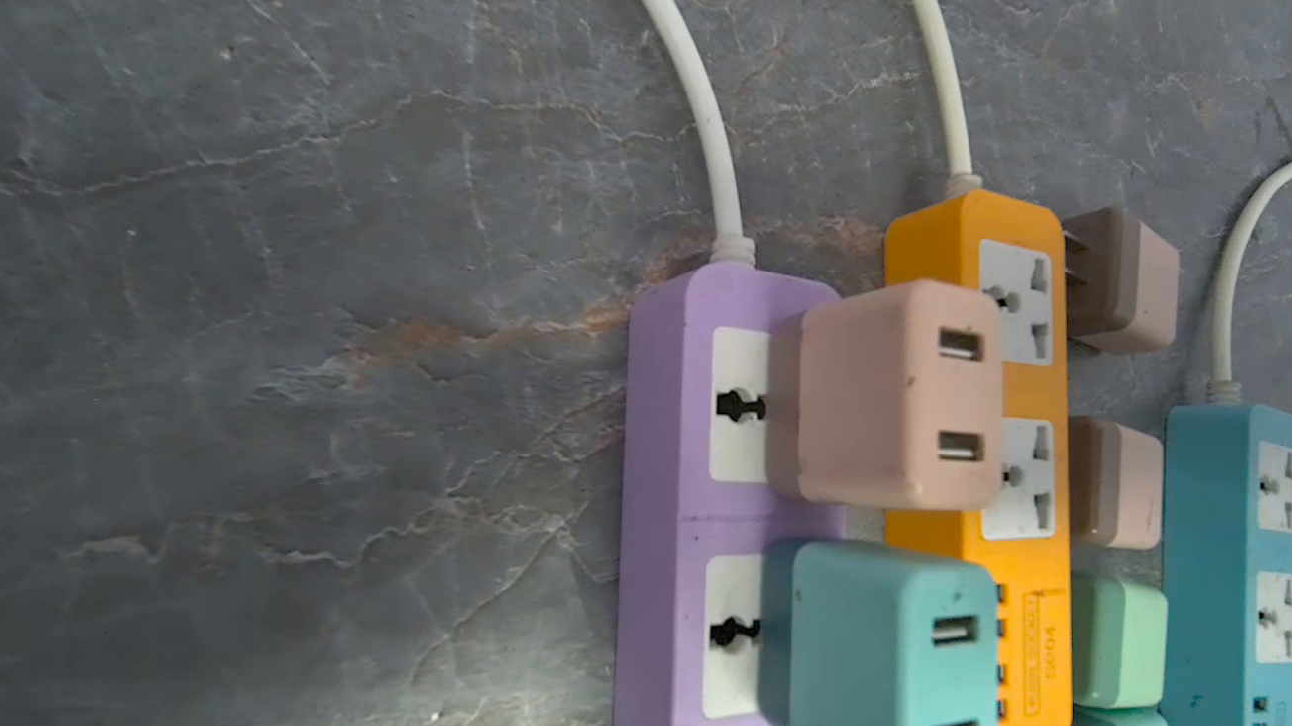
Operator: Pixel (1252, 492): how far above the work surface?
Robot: 3.1 centimetres
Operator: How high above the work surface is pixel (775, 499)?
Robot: 3.0 centimetres
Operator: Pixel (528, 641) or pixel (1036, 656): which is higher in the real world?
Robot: pixel (1036, 656)
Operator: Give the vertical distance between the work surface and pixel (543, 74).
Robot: 0.0 centimetres
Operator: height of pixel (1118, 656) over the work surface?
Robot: 2.8 centimetres
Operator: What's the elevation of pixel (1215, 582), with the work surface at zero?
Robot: 2.0 centimetres
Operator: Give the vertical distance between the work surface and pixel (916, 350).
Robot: 7.6 centimetres
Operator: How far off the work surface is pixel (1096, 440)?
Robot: 2.7 centimetres
